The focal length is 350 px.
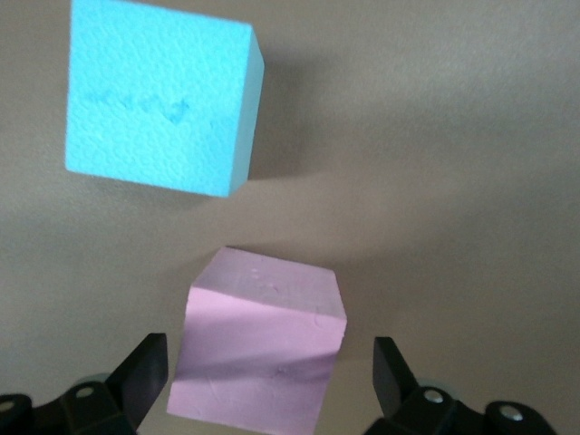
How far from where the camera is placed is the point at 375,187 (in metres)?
0.18

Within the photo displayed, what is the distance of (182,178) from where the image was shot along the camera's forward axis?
12.4cm

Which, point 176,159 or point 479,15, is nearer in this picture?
point 176,159

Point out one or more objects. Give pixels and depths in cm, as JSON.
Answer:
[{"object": "pink block", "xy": [257, 349], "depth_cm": 14.1}]

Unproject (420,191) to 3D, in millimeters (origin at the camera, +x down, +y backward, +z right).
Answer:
(-16, -186, 67)

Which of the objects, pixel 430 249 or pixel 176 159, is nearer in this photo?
pixel 176 159

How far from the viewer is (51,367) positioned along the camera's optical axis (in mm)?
209

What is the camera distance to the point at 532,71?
0.17 metres

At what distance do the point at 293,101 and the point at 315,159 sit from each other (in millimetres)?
32

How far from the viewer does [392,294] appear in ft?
0.65

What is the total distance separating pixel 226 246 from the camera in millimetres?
191

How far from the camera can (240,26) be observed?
0.11 meters

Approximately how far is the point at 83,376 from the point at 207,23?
209 mm

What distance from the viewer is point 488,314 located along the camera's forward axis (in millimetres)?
200

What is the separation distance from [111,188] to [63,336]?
9.5 centimetres

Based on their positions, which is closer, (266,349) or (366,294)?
(266,349)

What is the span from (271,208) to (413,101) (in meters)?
0.09

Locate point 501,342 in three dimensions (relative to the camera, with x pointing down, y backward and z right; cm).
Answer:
(7.1, -20.4, 12.2)
